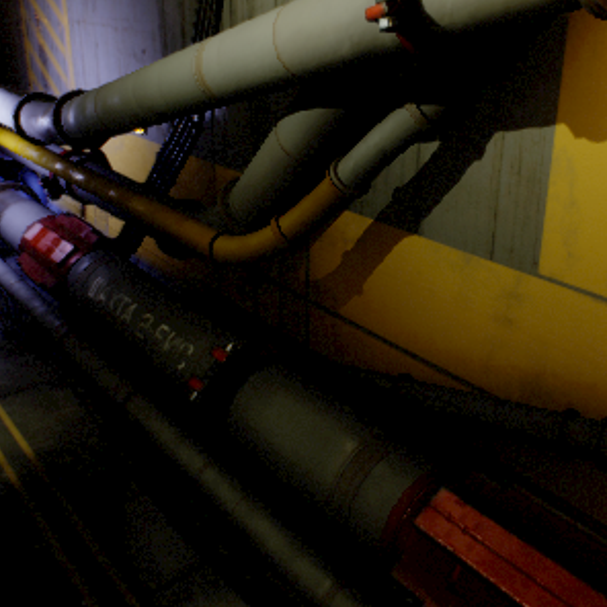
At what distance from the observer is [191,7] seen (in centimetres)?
678

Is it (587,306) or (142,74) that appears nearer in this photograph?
(587,306)

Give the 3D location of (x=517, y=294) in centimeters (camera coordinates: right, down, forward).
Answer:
(149, -7, 442)

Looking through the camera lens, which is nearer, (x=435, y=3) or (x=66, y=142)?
(x=435, y=3)

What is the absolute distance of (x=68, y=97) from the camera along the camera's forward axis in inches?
279

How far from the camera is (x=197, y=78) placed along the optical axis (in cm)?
468

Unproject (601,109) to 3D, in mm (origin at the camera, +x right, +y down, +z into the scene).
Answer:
(1743, -1132, 3543)

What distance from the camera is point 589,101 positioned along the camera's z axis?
3.59 meters

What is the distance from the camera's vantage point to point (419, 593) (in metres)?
3.88

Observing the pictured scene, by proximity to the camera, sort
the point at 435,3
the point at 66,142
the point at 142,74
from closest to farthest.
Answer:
the point at 435,3 < the point at 142,74 < the point at 66,142

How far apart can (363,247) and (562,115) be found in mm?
2215

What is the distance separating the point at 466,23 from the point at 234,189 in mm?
3127

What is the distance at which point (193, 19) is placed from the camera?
681 centimetres

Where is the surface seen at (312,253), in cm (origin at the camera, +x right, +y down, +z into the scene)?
(11, -50, 621)

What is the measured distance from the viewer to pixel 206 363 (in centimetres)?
586

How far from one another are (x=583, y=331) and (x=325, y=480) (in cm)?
200

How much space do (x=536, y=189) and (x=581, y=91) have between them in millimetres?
696

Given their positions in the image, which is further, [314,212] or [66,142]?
[66,142]

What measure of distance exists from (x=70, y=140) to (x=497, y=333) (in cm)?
498

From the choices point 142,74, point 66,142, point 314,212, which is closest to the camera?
point 314,212

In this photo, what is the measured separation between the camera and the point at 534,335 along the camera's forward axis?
4.40 meters

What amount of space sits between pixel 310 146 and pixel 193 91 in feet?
3.14

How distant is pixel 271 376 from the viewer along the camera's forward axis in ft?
17.9
